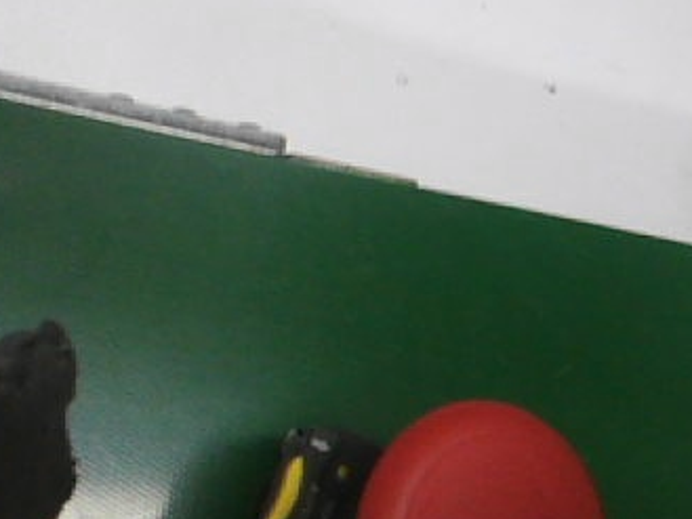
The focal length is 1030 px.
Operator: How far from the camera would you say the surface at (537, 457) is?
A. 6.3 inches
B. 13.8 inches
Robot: A
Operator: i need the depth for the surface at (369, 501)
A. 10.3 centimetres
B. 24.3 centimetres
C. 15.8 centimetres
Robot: C
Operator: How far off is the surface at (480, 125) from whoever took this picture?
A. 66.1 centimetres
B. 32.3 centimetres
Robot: B
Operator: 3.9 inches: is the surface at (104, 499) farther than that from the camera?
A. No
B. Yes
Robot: B
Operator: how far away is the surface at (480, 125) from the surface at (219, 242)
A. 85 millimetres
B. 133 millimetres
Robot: B
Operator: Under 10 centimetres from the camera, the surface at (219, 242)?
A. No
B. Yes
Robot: A
